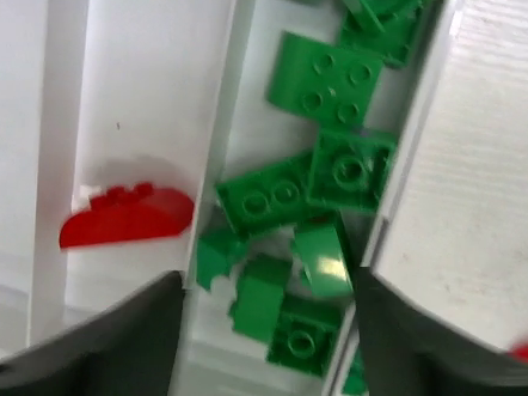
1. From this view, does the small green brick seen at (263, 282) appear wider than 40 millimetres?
No.
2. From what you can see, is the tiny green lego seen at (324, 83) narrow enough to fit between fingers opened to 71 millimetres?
Yes.
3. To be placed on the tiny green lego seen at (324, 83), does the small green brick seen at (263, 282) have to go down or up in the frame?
Up.
